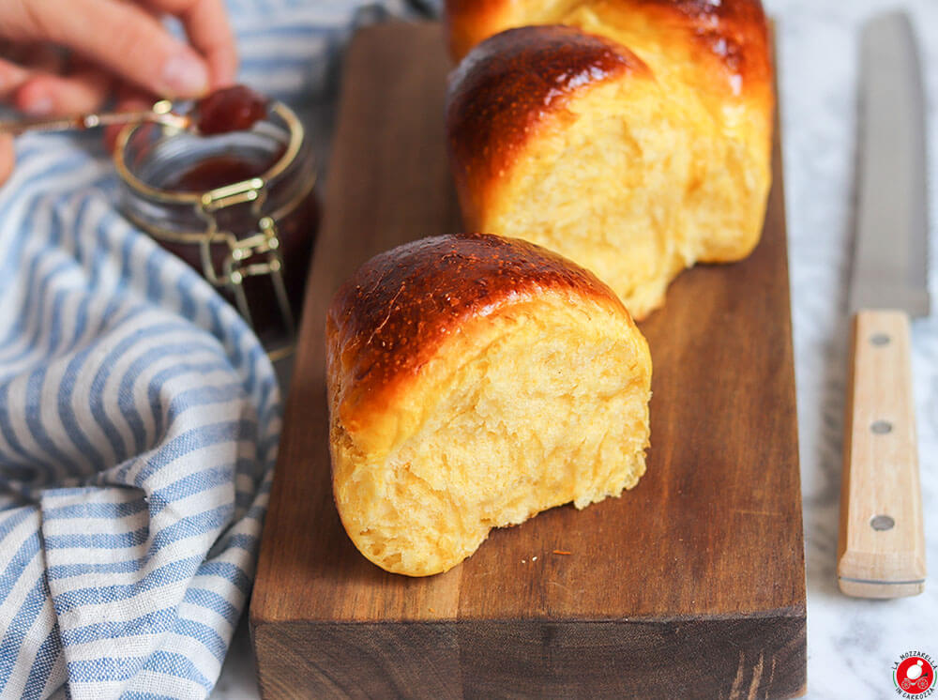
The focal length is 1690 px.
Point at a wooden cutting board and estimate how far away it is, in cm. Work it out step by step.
Location: (626, 559)
Edge pixels: (344, 71), (696, 695)
Size in the image = √((696 - 344)² + (695 - 71)²) = 716 px
True size ≈ 23.5 cm
Distance = focal length × true size / size in the image = 1690 × 23.5 / 716 = 55.5 cm
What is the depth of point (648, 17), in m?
0.624
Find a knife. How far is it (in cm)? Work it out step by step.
Location: (884, 322)
Edge pixels: (879, 594), (893, 12)
Size in the image = √((893 - 879)² + (594 - 12)²) = 582 px
True size ≈ 21.5 cm
Distance = focal length × true size / size in the image = 1690 × 21.5 / 582 = 62.4 cm
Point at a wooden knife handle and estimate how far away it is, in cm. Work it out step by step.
Location: (882, 465)
Edge pixels: (879, 311), (882, 595)
Size in the image = √((882 - 879)² + (595 - 311)²) = 284 px
True size ≈ 9.7 cm
Distance = focal length × true size / size in the image = 1690 × 9.7 / 284 = 57.7 cm
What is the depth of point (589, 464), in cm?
56.1
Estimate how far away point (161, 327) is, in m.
0.633
